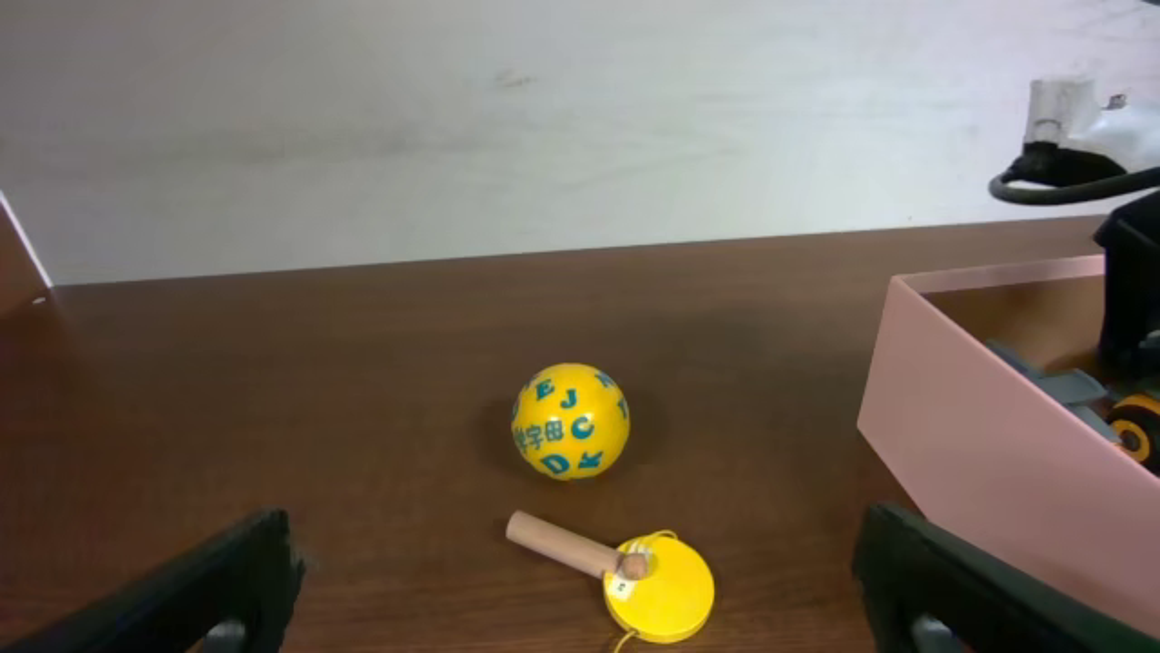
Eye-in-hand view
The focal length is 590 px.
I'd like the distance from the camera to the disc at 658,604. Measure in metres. 0.256
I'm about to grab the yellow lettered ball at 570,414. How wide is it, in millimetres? 62
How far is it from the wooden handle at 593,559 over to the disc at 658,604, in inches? 1.4
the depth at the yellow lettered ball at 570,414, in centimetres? 30.2
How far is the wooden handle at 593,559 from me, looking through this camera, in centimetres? 27.5
